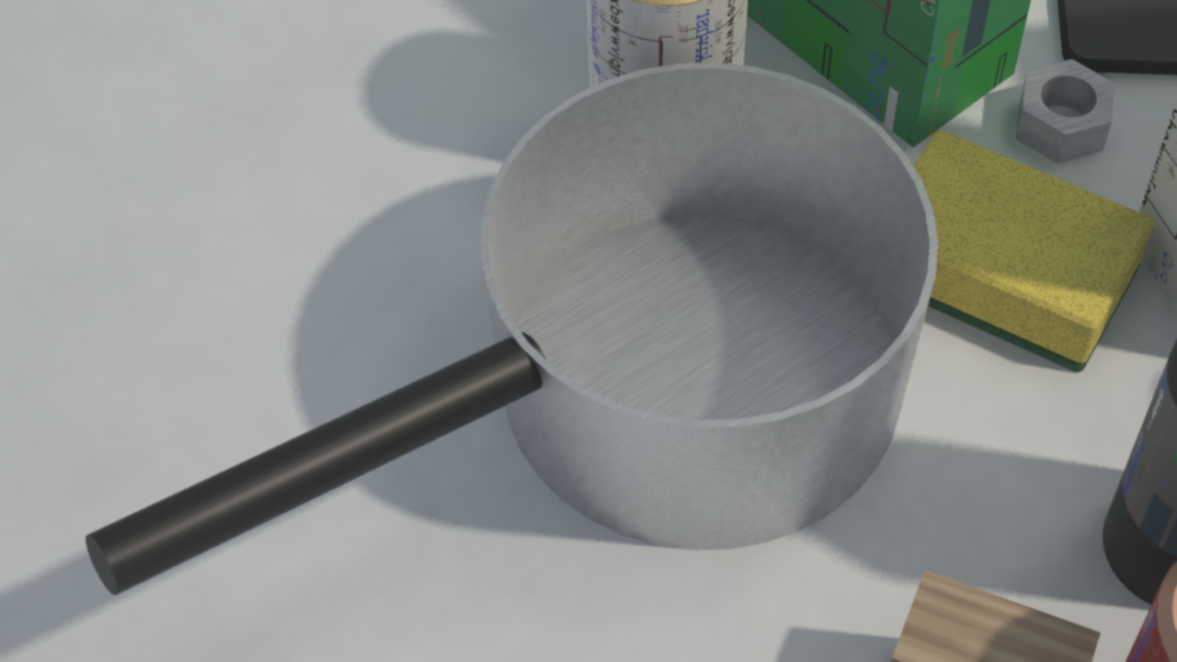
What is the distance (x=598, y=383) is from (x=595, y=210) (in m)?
0.08

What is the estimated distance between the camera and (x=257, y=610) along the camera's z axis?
2.502 feet

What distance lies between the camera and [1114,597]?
0.76m

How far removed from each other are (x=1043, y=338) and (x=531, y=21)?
0.940ft

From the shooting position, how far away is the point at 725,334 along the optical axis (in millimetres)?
825

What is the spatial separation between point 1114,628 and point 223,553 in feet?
1.12

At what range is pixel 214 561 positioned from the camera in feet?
2.54

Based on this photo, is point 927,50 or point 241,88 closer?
point 927,50

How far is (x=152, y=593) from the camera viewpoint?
76.8cm

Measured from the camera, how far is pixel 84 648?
0.76 meters

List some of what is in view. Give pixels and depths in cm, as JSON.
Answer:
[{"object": "pot", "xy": [654, 305], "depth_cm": 83.4}, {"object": "nut", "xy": [1070, 94], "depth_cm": 88.9}]

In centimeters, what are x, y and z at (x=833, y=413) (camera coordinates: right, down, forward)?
(8.7, 2.9, 70.8)

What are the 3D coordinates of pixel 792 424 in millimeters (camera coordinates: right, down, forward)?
(72, 33, 701)

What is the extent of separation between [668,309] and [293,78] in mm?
216

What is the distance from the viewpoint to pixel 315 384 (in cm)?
82.0

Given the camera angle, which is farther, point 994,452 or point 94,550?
point 994,452

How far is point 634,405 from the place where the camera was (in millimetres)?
807

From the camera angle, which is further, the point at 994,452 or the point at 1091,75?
the point at 1091,75
